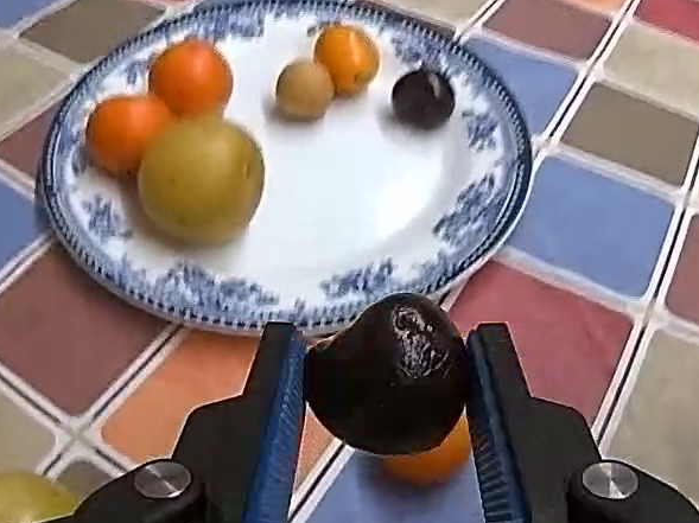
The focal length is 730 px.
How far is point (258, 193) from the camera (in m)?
0.276
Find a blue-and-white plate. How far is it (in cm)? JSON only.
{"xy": [376, 206], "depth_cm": 30.6}
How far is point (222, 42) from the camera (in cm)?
38.1
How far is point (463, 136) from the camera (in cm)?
33.7
